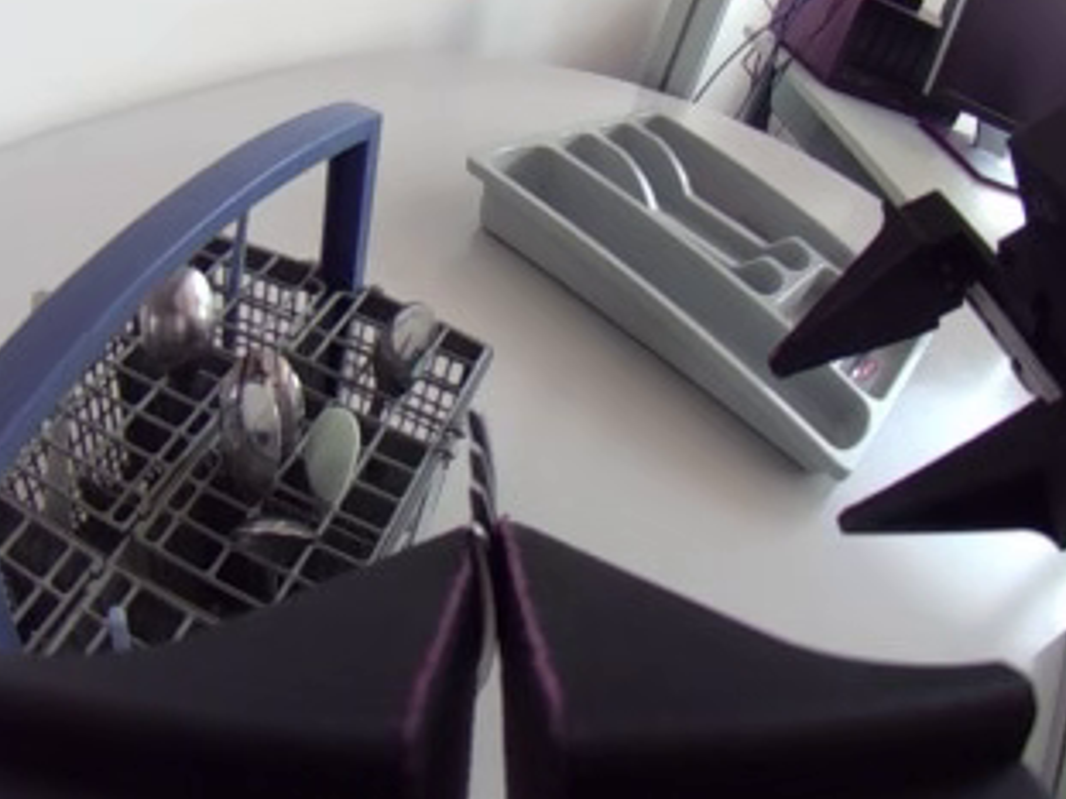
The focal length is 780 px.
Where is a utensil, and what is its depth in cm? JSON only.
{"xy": [402, 348], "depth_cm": 28.5}
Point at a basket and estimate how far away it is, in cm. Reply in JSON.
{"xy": [59, 550], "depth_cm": 20.6}
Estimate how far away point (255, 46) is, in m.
0.735
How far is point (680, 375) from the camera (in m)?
0.538
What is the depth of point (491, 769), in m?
0.301
